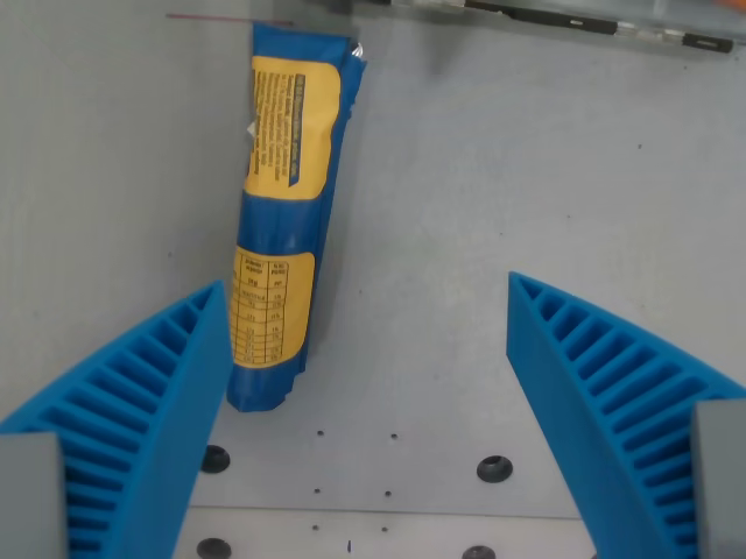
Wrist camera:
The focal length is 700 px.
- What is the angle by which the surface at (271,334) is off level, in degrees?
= 23
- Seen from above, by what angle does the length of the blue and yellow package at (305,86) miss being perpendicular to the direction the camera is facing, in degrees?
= 81
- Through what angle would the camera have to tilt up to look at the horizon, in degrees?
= 64
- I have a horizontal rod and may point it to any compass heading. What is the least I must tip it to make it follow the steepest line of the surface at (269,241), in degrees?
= 8
